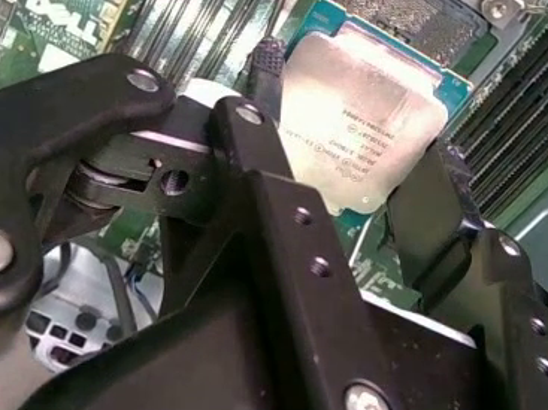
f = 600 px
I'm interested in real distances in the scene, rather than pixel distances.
1. Distance between the point at (503, 379) and the point at (187, 125) please
Straight line: 2.6 in.
2. How far is it from the point at (468, 225) over to the point at (259, 67)?
Somewhere around 2.3 in.
3. What's the range from the camera to the point at (160, 202)?
4.2 in.
4. Please determine how far apart the point at (21, 240) and the point at (274, 230) are.
Close to 1.2 in.
5. What's nearer the camera in this picture, the point at (21, 240) or the point at (187, 125)?
That would be the point at (21, 240).
6. What's farther from the viewpoint: the point at (468, 225) or the point at (274, 230)?
The point at (468, 225), by depth.
7. Estimate the camera's range to the point at (503, 379).
Depth: 3.2 in.
